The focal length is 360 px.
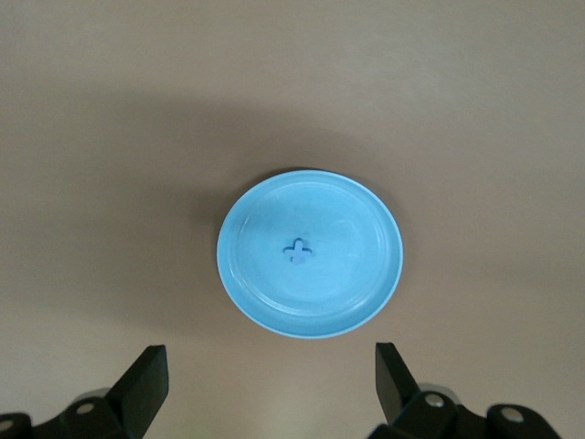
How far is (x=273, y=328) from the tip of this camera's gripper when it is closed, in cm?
25.2

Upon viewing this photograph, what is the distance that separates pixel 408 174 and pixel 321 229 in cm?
10.6

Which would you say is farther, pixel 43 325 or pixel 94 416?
pixel 43 325

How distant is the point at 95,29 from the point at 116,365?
1.313 feet

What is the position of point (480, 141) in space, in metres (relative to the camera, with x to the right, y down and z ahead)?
(0.183, -0.078, 0.345)

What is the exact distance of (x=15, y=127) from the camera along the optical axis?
1.195ft

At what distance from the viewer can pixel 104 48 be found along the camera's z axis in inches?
13.14

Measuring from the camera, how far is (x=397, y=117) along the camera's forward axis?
342 mm

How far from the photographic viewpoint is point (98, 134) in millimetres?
363

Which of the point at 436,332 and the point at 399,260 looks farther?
the point at 436,332

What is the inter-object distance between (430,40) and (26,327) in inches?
22.60

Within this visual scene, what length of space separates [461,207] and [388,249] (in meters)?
0.087

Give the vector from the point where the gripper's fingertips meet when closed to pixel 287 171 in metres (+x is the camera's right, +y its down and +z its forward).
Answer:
(0.003, -0.111, 0.202)

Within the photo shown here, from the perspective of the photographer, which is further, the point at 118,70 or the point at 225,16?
the point at 118,70

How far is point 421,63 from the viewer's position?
32.4 centimetres

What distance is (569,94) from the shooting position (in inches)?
12.86

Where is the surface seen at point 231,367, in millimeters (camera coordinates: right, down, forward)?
(-82, 190, 458)

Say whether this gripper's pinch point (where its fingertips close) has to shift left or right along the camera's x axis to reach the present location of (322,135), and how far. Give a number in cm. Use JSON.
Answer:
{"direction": "right", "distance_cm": 3.8}

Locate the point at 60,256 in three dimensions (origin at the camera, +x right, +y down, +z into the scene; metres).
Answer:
(-0.276, 0.042, 0.414)

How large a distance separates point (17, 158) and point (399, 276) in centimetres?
43.6

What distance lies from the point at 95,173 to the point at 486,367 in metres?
0.513

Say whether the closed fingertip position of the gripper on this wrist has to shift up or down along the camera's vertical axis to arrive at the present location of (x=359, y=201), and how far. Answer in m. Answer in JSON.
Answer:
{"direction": "up", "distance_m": 0.079}

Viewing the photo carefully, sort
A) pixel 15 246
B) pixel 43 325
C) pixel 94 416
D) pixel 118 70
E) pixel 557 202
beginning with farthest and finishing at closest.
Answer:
pixel 43 325
pixel 15 246
pixel 557 202
pixel 118 70
pixel 94 416

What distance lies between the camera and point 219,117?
351mm

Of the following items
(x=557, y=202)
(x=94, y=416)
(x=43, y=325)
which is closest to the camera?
(x=94, y=416)

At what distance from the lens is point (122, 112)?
0.354 metres

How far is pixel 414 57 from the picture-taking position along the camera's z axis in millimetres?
323
